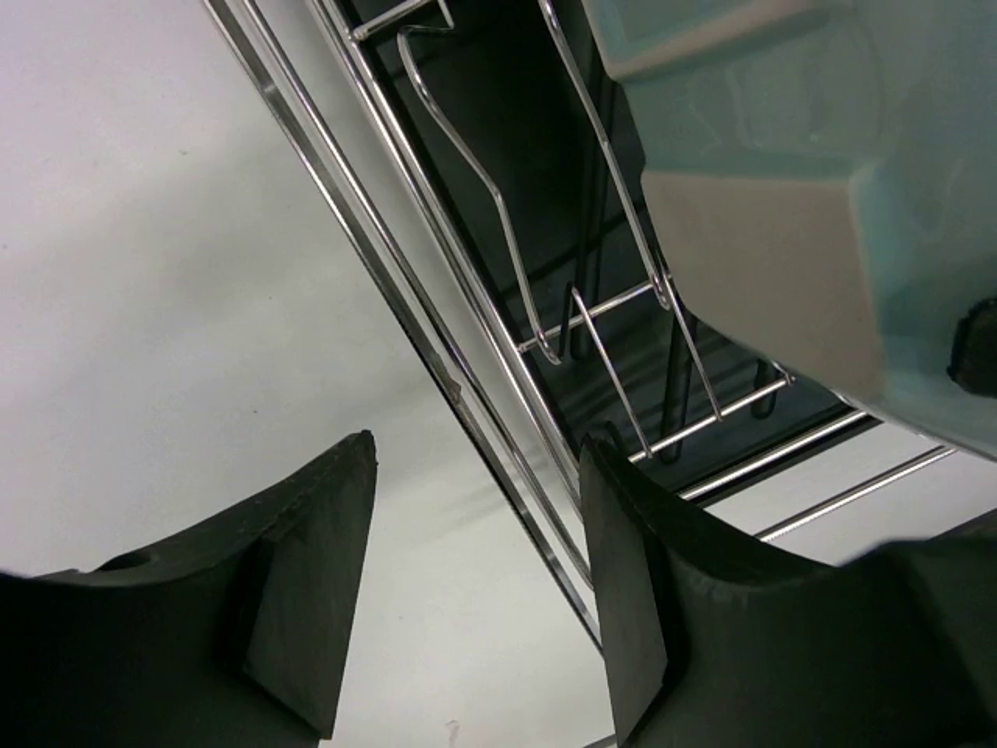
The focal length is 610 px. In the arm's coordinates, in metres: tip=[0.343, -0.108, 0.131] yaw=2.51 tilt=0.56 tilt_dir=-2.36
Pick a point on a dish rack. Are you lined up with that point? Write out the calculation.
Dish rack: pixel (500, 117)
Where the gripper would land: (460, 330)
Error right in the image ~ 0.016 m
Error up in the image ~ 0.083 m
Image right, in the arm's axes = (cos(yaw), sin(yaw)) = (cos(2.51), sin(2.51)) = (-0.807, 0.590)
Image up, in the arm's axes = (-sin(yaw), cos(yaw)) = (-0.590, -0.807)
Move = error right * image right + error up * image up = 0.016 * (-0.807, 0.590) + 0.083 * (-0.590, -0.807) = (-0.062, -0.058) m
Target = tip + move = (0.343, -0.108) + (-0.062, -0.058) = (0.281, -0.166) m
Length of the move = sqrt((-0.062)**2 + (-0.058)**2) = 0.085 m
Lined up (within 0.02 m)? 0.085 >= 0.02, so no
